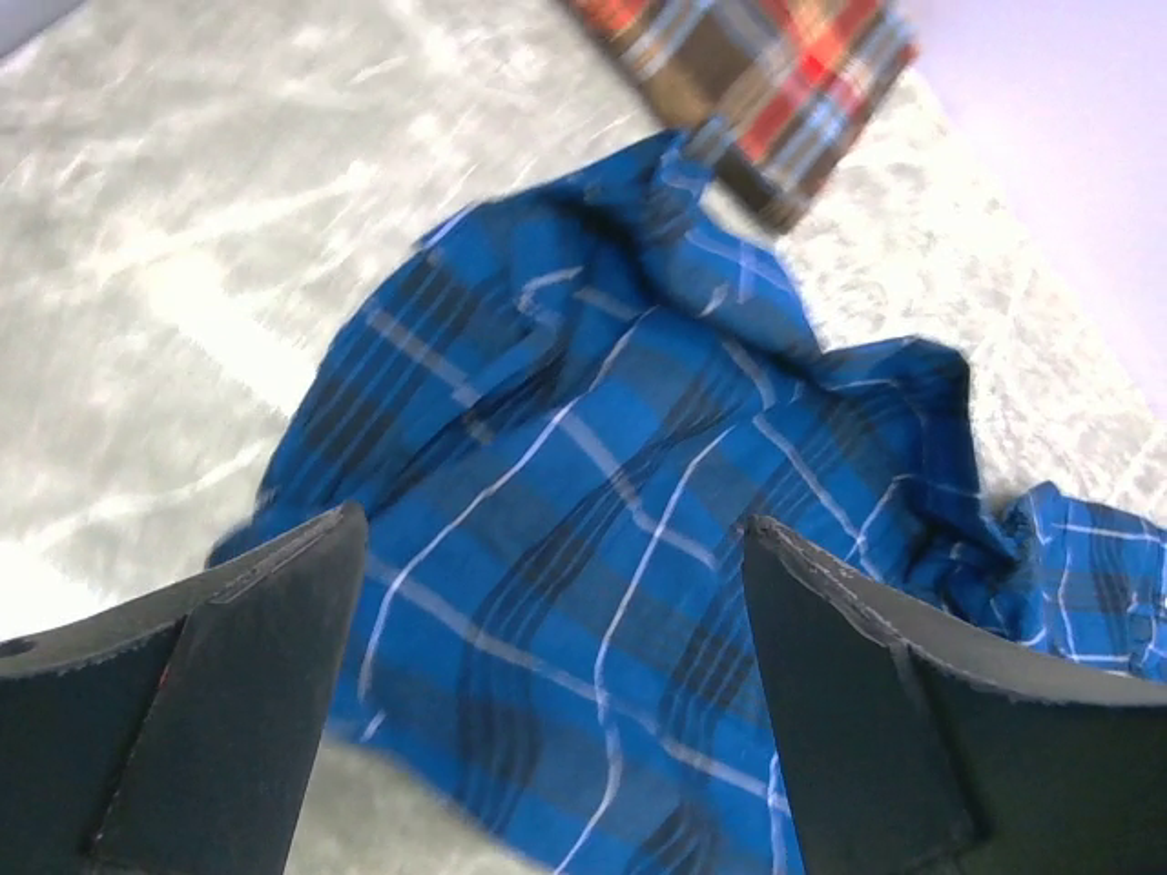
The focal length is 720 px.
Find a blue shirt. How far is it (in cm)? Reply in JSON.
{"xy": [602, 549], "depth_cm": 39.6}
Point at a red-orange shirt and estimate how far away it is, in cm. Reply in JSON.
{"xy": [766, 75], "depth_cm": 43.6}
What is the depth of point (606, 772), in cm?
34.8
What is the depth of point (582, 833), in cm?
31.8
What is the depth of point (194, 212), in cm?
32.6
